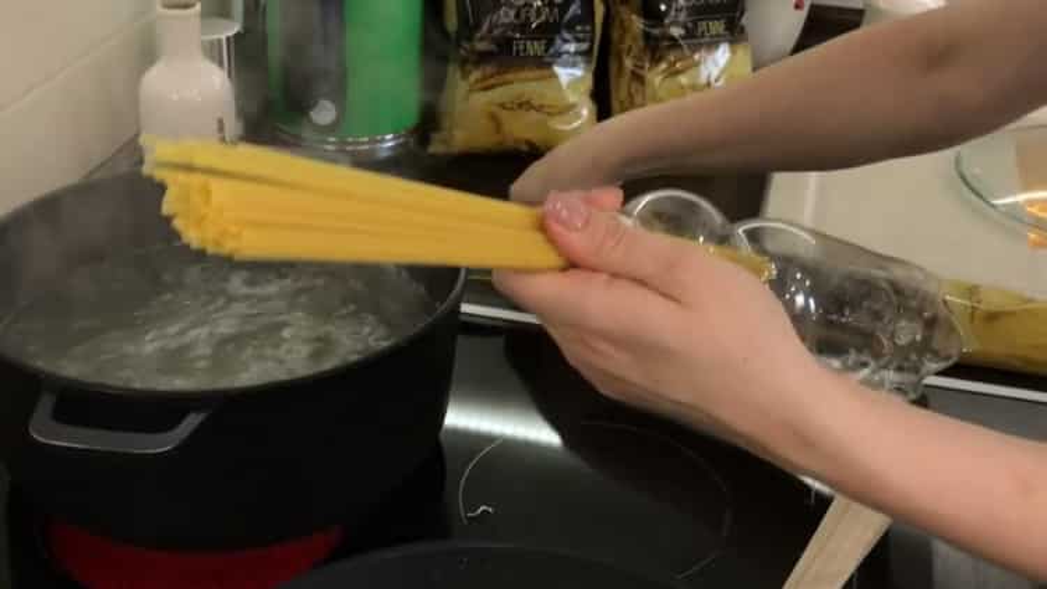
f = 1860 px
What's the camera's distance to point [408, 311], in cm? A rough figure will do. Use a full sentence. From where the picture was taken, point [408, 311] is about 104 centimetres away.
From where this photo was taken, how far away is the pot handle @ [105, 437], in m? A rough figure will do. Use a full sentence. The camera is separated from the pot handle @ [105, 437] by 0.84 metres.
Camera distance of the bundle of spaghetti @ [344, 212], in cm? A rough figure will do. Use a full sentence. The distance from the camera to the bundle of spaghetti @ [344, 212] is 75 centimetres.
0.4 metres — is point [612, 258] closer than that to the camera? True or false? false
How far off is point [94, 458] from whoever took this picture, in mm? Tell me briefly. Along the camera's viewing axis, point [94, 458] is 851 millimetres out.
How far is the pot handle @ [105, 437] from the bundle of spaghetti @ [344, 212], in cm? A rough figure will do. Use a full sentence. Measured in 3D, the distance from the pot handle @ [105, 437] to the bundle of spaghetti @ [344, 212] is 17 centimetres.
